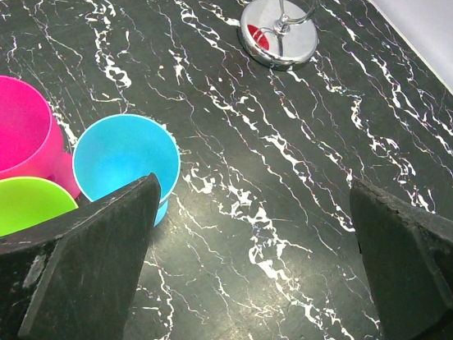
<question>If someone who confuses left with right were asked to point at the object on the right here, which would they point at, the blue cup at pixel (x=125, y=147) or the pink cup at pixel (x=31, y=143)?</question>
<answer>the pink cup</answer>
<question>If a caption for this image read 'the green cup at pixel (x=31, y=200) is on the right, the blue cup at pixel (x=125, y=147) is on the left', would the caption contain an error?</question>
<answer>yes</answer>
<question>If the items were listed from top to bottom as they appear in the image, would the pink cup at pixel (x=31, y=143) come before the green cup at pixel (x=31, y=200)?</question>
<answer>yes</answer>
